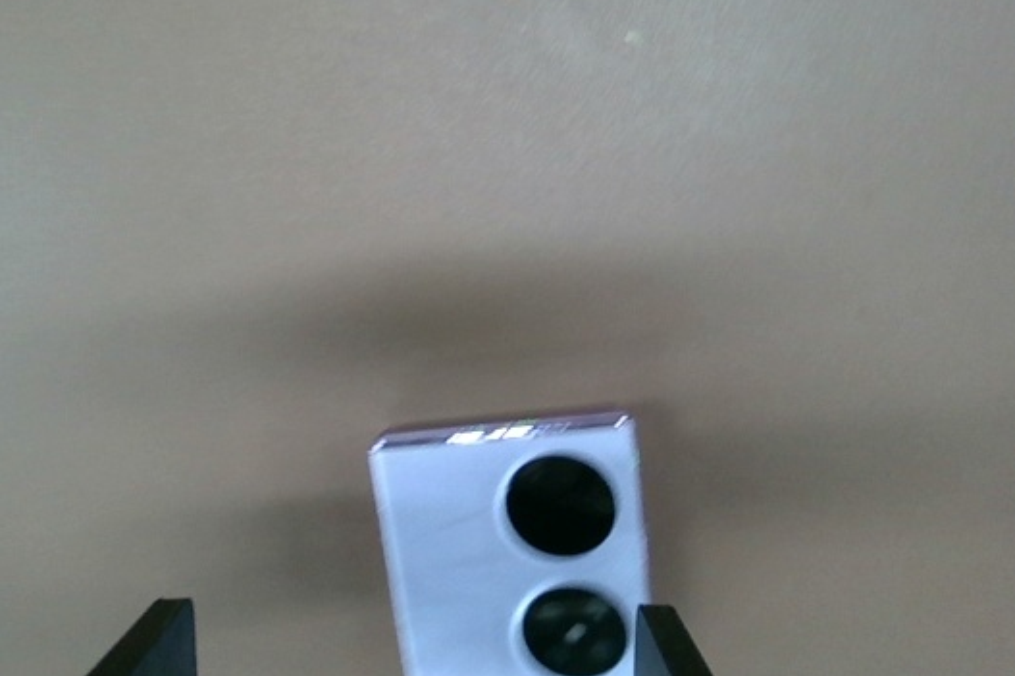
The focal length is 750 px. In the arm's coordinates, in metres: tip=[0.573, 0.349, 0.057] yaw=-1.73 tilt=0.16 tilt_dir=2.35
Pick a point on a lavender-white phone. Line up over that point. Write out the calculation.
Lavender-white phone: pixel (509, 553)
Spot straight below the gripper: (444, 521)
Gap right in the picture ≈ 0.019 m
Gap up in the picture ≈ -0.009 m
Picture right, in the arm's axes = (cos(yaw), sin(yaw)) = (cos(-1.73), sin(-1.73)) = (-0.159, -0.987)
Picture up, in the arm's axes = (-sin(yaw), cos(yaw)) = (0.987, -0.159)
Move = gap right × picture right + gap up × picture up = 0.019 × (-0.159, -0.987) + (-0.009) × (0.987, -0.159) = (-0.012, -0.017) m
New position = tip + move = (0.573, 0.349) + (-0.012, -0.017) = (0.561, 0.332) m
Length of the move = √((-0.012)² + (-0.017)²) = 0.021 m
Already lined up (within 0.02 m)? 0.021 ≥ 0.02, so no
